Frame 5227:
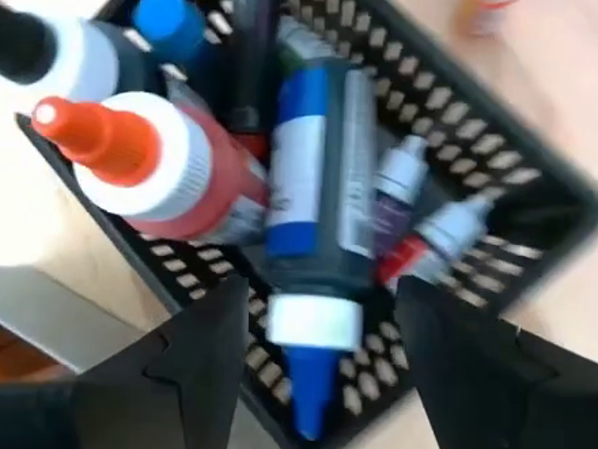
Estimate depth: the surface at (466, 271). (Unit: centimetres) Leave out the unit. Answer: 15.0
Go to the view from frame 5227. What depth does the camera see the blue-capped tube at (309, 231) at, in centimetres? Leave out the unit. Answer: 12.8
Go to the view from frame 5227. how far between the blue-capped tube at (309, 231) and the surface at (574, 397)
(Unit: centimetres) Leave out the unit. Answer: 8.3
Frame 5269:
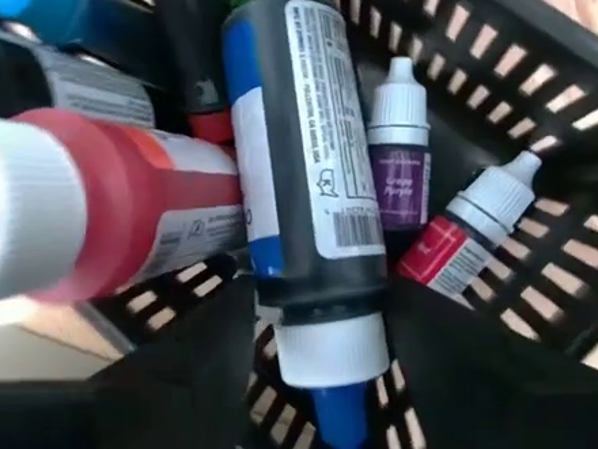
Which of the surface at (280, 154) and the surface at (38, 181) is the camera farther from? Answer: surface at (280, 154)
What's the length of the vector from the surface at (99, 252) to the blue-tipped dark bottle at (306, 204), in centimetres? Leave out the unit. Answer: 4.5
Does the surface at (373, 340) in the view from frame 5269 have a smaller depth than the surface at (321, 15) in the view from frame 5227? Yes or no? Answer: yes
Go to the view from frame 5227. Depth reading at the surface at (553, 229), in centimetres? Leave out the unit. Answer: 12.6
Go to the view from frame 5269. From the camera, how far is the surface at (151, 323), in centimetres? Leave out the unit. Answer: 10.6
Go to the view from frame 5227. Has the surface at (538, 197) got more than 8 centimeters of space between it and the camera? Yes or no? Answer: yes
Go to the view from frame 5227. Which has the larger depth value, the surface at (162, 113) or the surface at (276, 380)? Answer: surface at (276, 380)
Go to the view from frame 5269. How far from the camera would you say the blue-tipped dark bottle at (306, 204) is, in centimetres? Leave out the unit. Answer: 10.0
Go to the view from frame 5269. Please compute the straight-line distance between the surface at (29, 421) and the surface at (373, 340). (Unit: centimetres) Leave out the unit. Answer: 7.8
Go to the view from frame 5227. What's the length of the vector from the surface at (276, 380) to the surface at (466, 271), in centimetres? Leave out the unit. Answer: 7.3
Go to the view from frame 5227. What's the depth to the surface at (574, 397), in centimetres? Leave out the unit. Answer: 5.3
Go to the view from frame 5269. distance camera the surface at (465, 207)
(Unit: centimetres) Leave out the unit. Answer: 11.8
